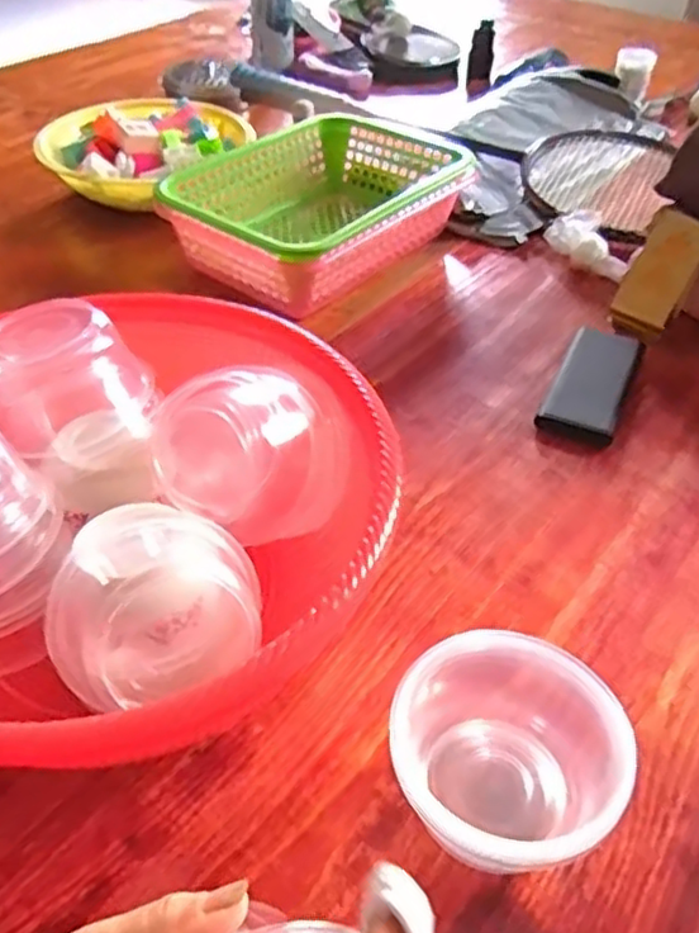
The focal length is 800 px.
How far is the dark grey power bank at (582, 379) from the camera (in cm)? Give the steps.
Edge pixels: (607, 332), (569, 439)
Actual size ≈ 9.8 cm
Apparent size = √((607 - 569)² + (439 - 332)²) = 114 px
Distance from the camera = focal length × actual size / apparent size = 800 × 9.8 / 114 = 68.8 cm
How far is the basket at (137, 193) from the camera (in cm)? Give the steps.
Edge pixels: (33, 138), (256, 137)
Actual size ≈ 27.1 cm
Apparent size = √((256 - 33)² + (138 - 137)²) = 223 px
Distance from the camera = focal length × actual size / apparent size = 800 × 27.1 / 223 = 97.2 cm
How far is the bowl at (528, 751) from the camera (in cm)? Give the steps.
Edge pixels: (389, 751), (637, 751)
Actual size ≈ 12.8 cm
Apparent size = 637 - 389 = 248 px
Distance from the camera = focal length × actual size / apparent size = 800 × 12.8 / 248 = 41.3 cm
